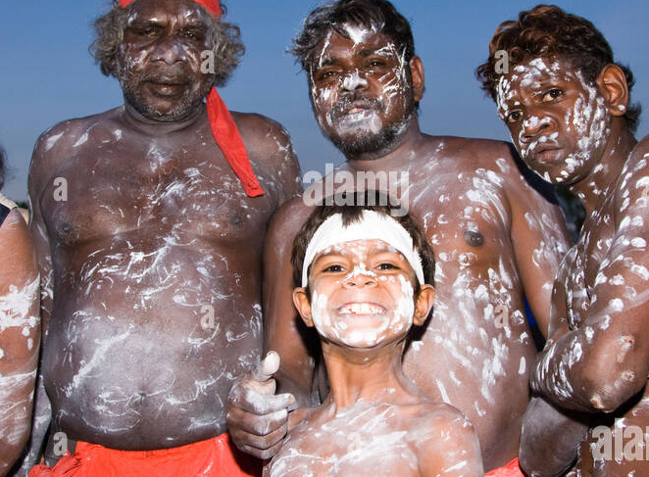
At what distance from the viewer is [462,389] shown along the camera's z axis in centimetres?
283

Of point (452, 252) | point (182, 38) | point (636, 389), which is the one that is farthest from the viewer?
point (182, 38)

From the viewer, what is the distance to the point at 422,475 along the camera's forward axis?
2.16m

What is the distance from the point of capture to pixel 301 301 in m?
2.44

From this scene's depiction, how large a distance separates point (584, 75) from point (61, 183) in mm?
2221

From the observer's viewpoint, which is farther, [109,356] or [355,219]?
[109,356]

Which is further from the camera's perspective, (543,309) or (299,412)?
(543,309)

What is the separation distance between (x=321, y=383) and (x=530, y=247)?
993mm

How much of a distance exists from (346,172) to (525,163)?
2.75 ft

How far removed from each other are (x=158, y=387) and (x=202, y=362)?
190 millimetres

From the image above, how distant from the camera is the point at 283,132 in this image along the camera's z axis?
3702mm

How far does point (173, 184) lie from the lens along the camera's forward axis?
3.42 meters

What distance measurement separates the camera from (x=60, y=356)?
3224 millimetres

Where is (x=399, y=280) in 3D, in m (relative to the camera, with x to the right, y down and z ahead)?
(0.22, 0.12, 2.33)

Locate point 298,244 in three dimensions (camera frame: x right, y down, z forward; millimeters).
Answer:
(-82, 19, 2560)

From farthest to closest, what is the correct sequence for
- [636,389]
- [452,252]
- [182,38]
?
[182,38]
[452,252]
[636,389]

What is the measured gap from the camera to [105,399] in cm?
312

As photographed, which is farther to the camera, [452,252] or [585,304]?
[452,252]

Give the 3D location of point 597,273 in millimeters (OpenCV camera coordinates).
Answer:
(842, 109, 2414)

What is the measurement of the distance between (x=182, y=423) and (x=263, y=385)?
86cm

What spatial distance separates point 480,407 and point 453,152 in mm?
1067

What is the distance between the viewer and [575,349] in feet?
7.52

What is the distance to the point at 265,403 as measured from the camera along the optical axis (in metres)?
2.33
